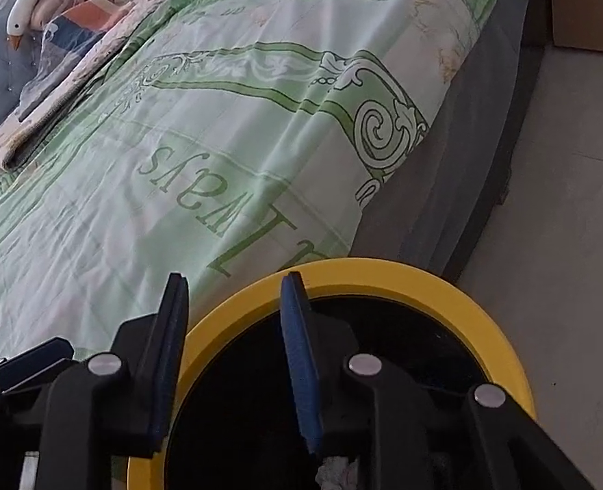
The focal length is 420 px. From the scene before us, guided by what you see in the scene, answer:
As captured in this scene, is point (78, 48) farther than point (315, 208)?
Yes

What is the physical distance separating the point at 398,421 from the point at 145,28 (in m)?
1.23

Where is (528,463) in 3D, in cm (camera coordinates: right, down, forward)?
(4.3, 4.2, 6.2)

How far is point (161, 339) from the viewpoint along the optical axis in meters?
0.09

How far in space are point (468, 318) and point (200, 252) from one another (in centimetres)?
24.3

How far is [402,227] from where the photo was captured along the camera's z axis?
502 millimetres

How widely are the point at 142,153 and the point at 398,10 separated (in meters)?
0.39

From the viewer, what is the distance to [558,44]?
0.94 metres

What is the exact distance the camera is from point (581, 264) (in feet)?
2.23

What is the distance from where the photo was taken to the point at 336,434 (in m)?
0.07

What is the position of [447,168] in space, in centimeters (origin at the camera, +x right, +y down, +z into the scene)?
(20.0, -9.8, 54.2)

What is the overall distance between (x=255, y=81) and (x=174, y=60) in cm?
33.3

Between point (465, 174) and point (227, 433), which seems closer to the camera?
point (227, 433)

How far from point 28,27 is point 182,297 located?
2199 millimetres

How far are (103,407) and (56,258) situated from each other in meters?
0.51

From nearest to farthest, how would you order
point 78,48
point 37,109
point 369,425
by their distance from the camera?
point 369,425 < point 37,109 < point 78,48

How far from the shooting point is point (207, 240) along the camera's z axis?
1.275 feet

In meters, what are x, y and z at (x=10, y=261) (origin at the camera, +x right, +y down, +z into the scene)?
(-0.475, 0.044, 0.578)

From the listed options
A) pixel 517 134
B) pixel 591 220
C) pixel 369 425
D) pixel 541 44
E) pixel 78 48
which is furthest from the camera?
pixel 78 48

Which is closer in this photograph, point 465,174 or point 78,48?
point 465,174

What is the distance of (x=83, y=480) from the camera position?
4.9 centimetres

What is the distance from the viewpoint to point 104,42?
112.1 centimetres

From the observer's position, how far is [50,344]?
0.726 feet
